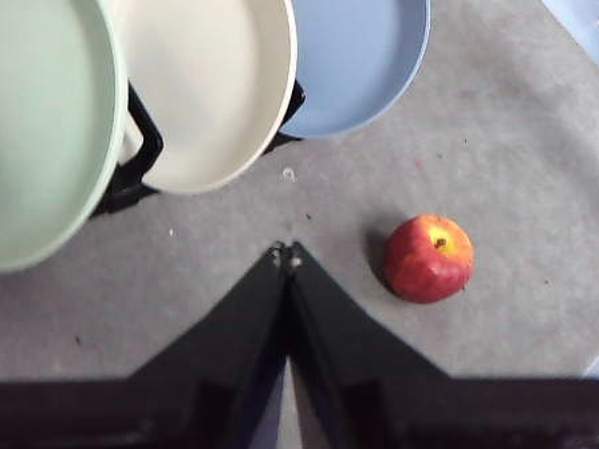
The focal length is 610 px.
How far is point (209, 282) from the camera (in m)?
0.47
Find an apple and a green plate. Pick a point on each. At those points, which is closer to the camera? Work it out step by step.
Apple: at (429, 249), depth ~ 50.2 cm
Green plate: at (6, 66), depth ~ 38.8 cm
Depths: 38.8 < 50.2
Closer: green plate
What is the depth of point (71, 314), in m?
0.42
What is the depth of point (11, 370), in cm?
38.5
